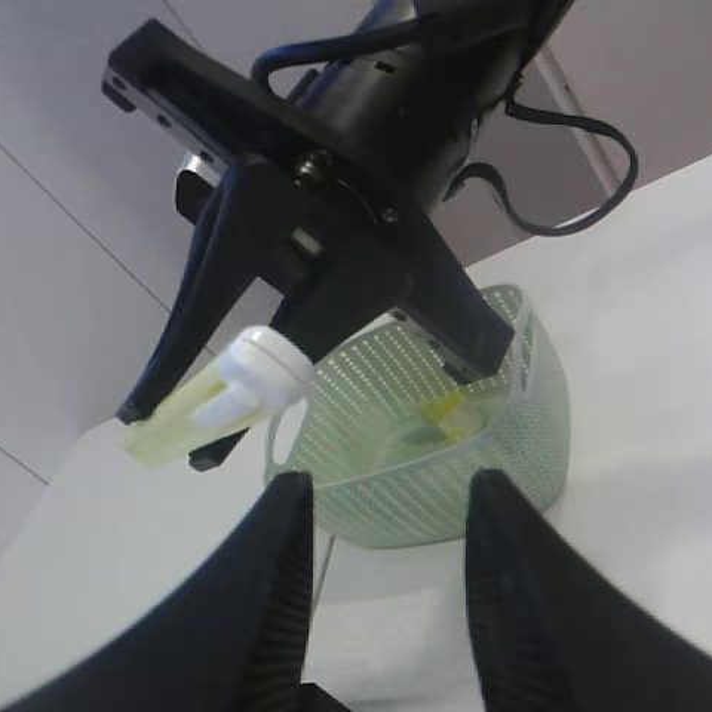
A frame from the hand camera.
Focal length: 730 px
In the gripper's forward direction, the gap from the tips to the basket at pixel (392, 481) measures twenty-eight centimetres.
